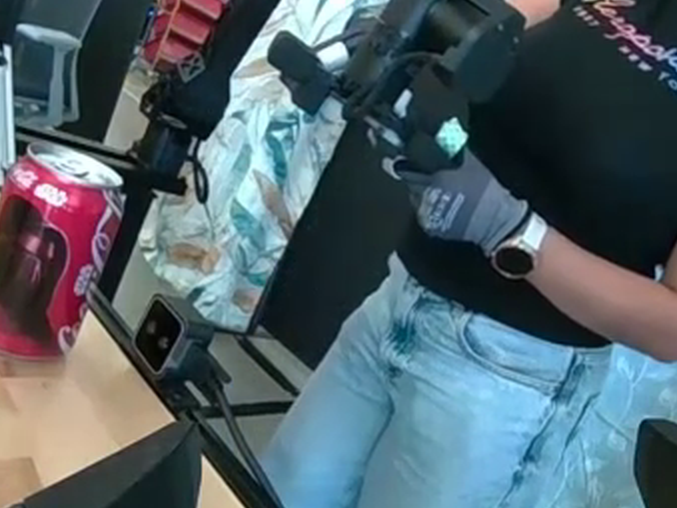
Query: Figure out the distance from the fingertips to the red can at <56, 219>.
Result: 0.332 m
